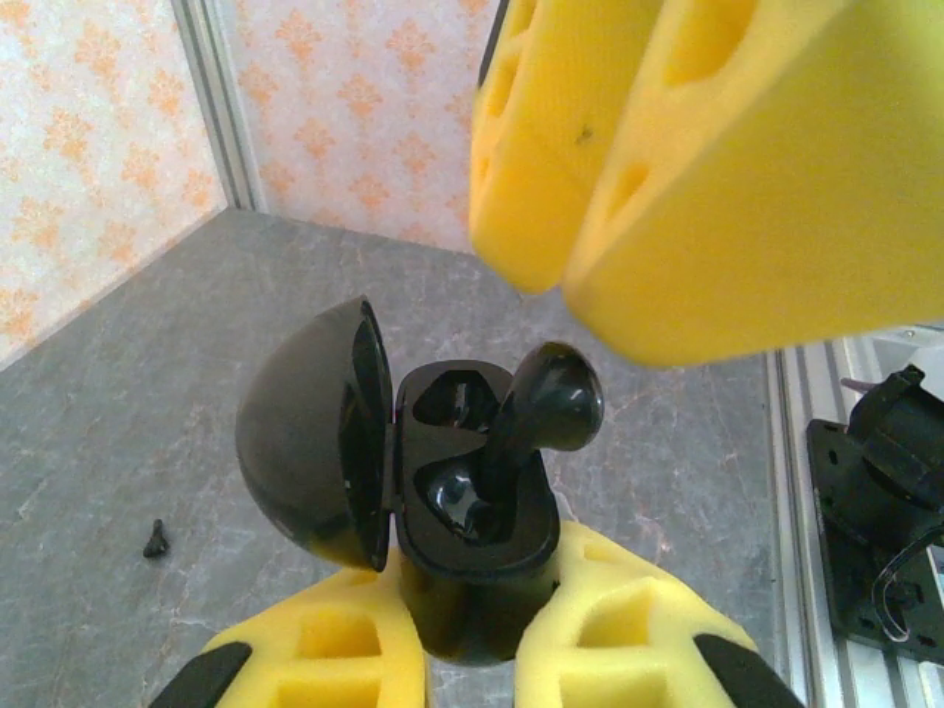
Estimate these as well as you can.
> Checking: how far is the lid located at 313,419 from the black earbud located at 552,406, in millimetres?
30
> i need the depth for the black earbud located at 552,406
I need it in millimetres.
76
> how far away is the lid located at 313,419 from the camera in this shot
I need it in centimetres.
6.8
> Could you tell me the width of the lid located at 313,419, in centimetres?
2.1
